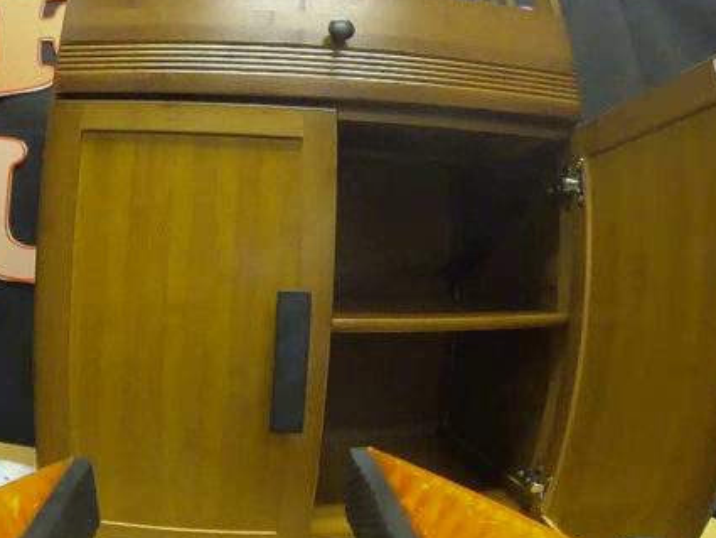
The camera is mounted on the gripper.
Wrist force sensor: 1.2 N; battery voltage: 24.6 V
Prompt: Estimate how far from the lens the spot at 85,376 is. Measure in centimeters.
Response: 44.9 cm, roughly.

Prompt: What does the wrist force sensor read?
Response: The wrist force sensor reads 1.2 N.

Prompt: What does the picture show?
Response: A wooden cabinet with one door shut and the other open onto empty-looking shelves, with the gripper's orange and black fingers in front of it.

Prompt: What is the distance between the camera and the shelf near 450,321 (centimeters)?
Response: Roughly 53.9 cm from the viewpoint.

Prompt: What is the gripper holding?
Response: Nothing

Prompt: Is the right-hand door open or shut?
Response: Open

